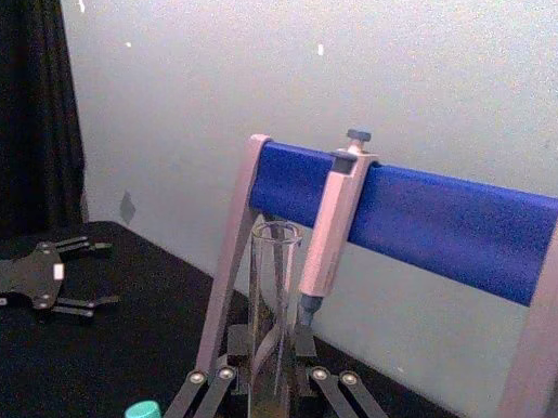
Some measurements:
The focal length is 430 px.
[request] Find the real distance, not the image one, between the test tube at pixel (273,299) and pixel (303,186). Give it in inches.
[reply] I'd say 10.3 inches.
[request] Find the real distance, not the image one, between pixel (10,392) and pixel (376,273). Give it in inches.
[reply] I'd say 16.6 inches.
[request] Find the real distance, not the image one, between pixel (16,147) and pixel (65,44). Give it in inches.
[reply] I'd say 10.2 inches.
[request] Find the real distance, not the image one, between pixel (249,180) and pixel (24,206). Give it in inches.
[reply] I'd say 30.9 inches.
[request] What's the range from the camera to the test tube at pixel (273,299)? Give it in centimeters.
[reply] Roughly 13.6 centimeters from the viewpoint.
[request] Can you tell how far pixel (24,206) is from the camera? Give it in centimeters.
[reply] Its depth is about 96.5 centimeters.
